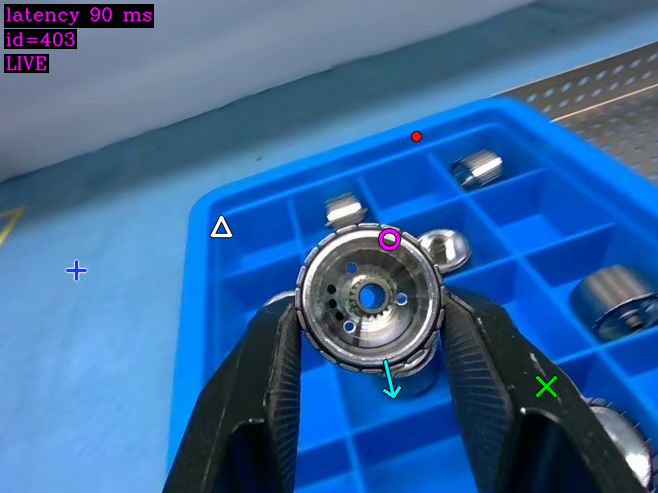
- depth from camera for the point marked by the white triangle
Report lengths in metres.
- Estimated at 0.244m.
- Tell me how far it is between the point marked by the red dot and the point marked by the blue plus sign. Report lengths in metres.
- Best guess: 0.294m.
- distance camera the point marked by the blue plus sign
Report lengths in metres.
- Close to 0.338m.
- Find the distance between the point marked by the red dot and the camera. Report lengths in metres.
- I'd estimate 0.250m.
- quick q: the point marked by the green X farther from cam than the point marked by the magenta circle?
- No.
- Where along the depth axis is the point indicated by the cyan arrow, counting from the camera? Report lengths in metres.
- Roughly 0.182m.
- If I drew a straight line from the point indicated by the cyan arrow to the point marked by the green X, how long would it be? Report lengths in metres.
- Looks like 0.125m.
